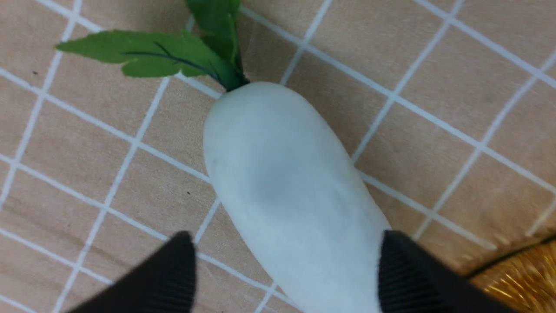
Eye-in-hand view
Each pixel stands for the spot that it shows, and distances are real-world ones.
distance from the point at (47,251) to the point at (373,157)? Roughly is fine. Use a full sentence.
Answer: Taking depth into account, the point at (47,251) and the point at (373,157) are 18 centimetres apart.
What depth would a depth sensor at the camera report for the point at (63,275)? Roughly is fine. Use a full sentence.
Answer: The z-distance from the camera to the point at (63,275) is 22 centimetres.
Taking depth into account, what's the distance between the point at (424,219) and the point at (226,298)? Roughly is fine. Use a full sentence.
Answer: The vector from the point at (424,219) to the point at (226,298) has a length of 12 centimetres.
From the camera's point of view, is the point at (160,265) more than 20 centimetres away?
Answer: No.
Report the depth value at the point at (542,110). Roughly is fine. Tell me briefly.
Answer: The depth of the point at (542,110) is 20 centimetres.
